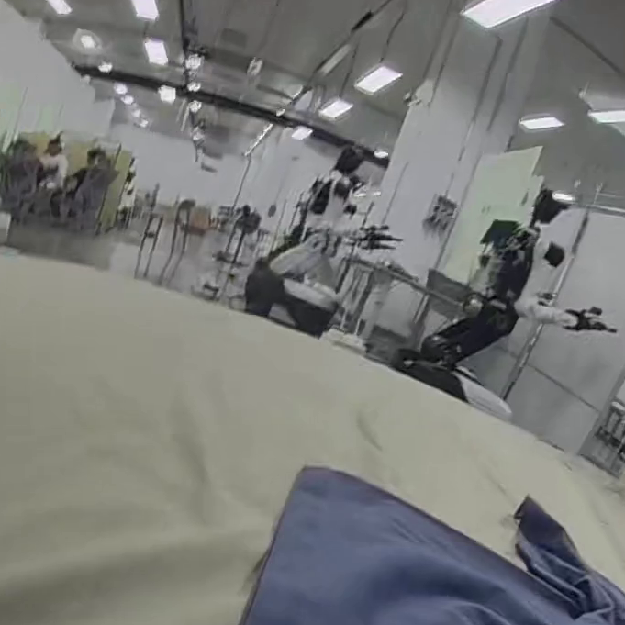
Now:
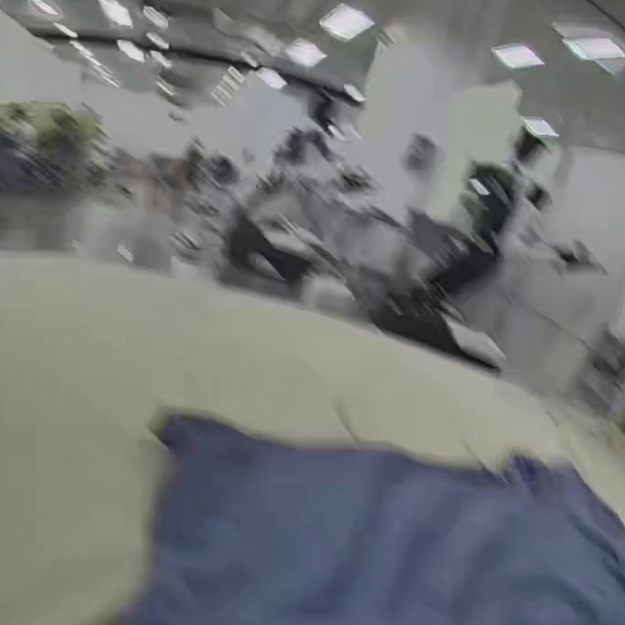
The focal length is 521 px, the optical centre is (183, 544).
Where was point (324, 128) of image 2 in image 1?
[348, 182]
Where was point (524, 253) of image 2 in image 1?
[538, 313]
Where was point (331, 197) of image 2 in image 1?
[351, 252]
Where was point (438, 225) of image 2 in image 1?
[454, 283]
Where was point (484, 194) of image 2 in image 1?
[501, 250]
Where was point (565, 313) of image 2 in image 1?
[575, 377]
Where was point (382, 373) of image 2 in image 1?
[401, 405]
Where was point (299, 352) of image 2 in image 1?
[320, 375]
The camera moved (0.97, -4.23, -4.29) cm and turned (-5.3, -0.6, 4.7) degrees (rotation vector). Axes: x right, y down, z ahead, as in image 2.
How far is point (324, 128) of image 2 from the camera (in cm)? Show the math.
Match in image 1: (348, 182)
Lens distortion: too large to triangulate
Depth by eye ≈ 301.4 cm
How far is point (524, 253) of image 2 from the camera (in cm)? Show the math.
Match in image 1: (538, 313)
Lens distortion: too large to triangulate
Depth by eye ≈ 196.3 cm
